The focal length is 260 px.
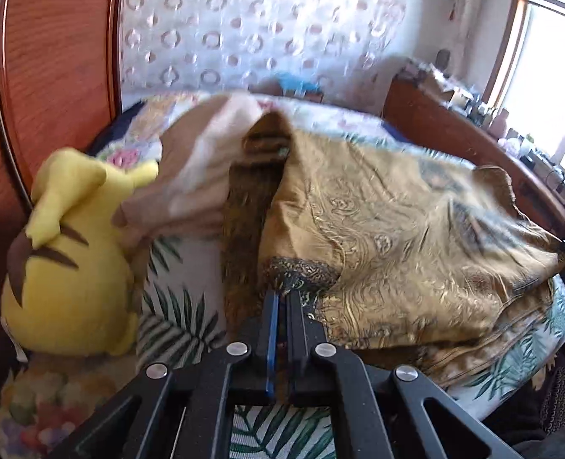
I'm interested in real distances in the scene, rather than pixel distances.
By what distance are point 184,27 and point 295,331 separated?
2116 mm

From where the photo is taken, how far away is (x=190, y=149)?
23.4 cm

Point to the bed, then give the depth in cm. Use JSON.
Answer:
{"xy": [274, 437], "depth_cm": 11.9}

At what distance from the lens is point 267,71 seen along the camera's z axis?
69.43 inches

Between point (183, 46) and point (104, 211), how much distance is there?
70.54 inches

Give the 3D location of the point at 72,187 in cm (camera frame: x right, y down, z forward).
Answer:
(-33.3, -6.9, 30.8)

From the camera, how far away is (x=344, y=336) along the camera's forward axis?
0.456 feet

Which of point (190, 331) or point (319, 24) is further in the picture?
point (319, 24)

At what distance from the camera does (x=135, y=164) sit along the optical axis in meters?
0.605

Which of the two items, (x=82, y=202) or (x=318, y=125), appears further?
(x=318, y=125)

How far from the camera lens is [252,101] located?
360mm

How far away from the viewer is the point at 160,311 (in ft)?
0.545

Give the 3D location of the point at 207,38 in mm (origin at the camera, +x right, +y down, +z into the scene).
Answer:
(-551, -1414, 1476)

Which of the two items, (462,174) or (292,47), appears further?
(292,47)

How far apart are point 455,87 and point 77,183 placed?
213.6 cm

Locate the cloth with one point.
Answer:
(396, 227)

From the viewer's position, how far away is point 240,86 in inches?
71.31

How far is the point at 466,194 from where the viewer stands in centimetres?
35.6

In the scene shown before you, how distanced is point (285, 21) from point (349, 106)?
3.062 feet
